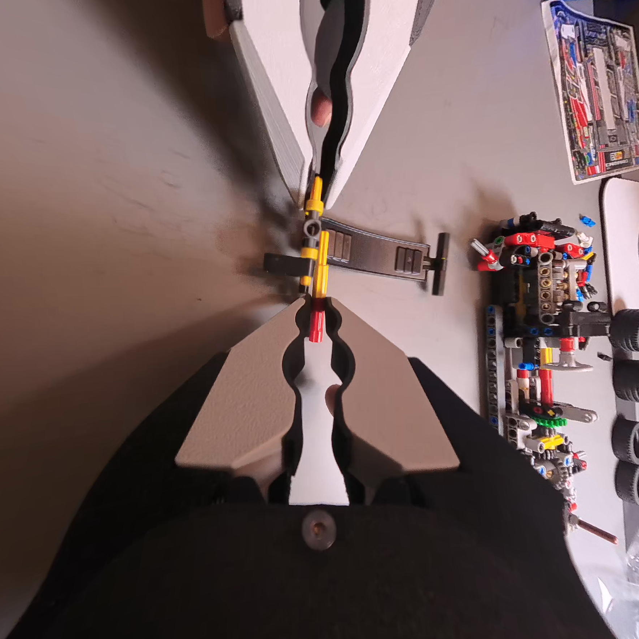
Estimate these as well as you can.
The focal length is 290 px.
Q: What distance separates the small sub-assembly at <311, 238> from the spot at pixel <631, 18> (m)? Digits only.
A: 0.537
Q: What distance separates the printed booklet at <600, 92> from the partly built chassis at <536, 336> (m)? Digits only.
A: 0.316
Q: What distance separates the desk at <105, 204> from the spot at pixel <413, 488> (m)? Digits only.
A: 0.149
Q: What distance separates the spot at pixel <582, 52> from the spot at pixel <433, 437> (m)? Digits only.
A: 0.444
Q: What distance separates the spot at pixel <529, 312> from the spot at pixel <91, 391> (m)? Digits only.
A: 0.263
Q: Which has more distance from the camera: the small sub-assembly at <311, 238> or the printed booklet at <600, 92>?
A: printed booklet
